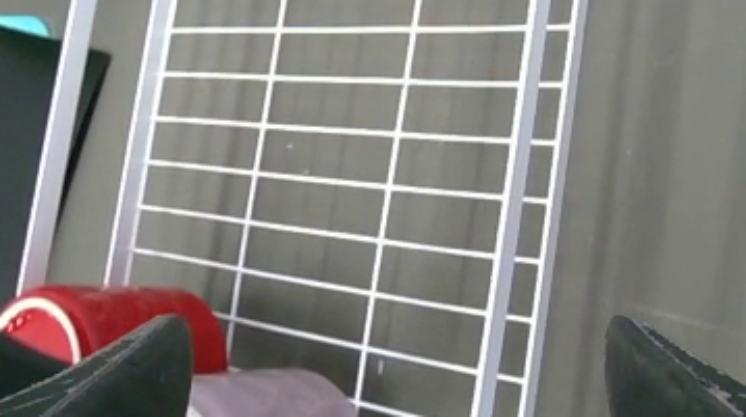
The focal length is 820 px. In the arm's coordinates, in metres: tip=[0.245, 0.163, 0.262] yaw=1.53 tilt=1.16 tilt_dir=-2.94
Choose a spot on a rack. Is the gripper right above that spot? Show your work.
Rack: at (350, 137)
Going straight down, the gripper lands at: (665, 377)
Offset right in the picture ≈ -0.167 m
Offset up in the picture ≈ 0.136 m
Picture right, in the arm's axes = (cos(yaw), sin(yaw)) = (cos(1.53), sin(1.53)) = (0.041, 0.999)
Picture up, in the arm's axes = (-sin(yaw), cos(yaw)) = (-0.999, 0.041)
Move = offset right × picture right + offset up × picture up = -0.167 × (0.041, 0.999) + 0.136 × (-0.999, 0.041) = (-0.143, -0.161) m
Goal = tip + move = (0.245, 0.163) + (-0.143, -0.161) = (0.102, 0.002) m
Length of the move = √((-0.143)² + (-0.161)²) = 0.215 m
Lined up (within 0.02 m)? 0.215 ≥ 0.02, so no
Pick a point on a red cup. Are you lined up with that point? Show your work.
Red cup: at (65, 320)
Going straight down, the gripper lands at: (665, 377)
Offset right in the picture ≈ -0.236 m
Offset up in the picture ≈ 0.023 m
Picture right, in the arm's axes = (cos(yaw), sin(yaw)) = (cos(1.53), sin(1.53)) = (0.041, 0.999)
Picture up, in the arm's axes = (-sin(yaw), cos(yaw)) = (-0.999, 0.041)
Move = offset right × picture right + offset up × picture up = -0.236 × (0.041, 0.999) + 0.023 × (-0.999, 0.041) = (-0.033, -0.235) m
Goal = tip + move = (0.245, 0.163) + (-0.033, -0.235) = (0.212, -0.072) m
Length of the move = √((-0.033)² + (-0.235)²) = 0.237 m
Lined up (within 0.02 m)? 0.237 ≥ 0.02, so no
